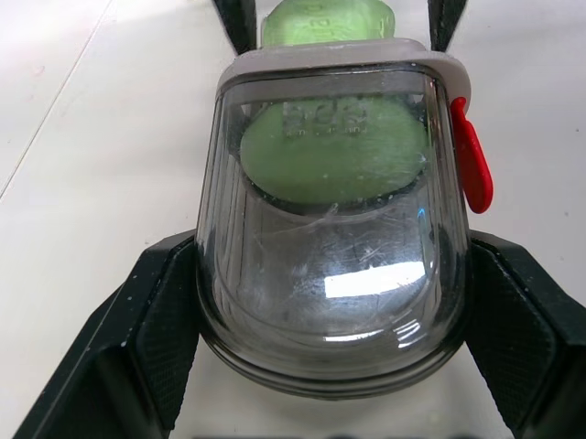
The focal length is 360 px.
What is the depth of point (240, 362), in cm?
7.5
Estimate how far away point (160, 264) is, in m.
0.07
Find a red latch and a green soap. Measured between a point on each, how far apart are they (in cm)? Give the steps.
Red latch: at (474, 173), depth ≈ 9.3 cm
Green soap: at (342, 150), depth ≈ 8.4 cm
Offset across the image ≈ 3.6 cm
Depth offset = 9.3 - 8.4 = 0.9 cm
Distance = √(offset across the image² + depth offset²) = √(3.6² + 0.9²) = 3.7 cm
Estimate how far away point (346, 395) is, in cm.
7.2
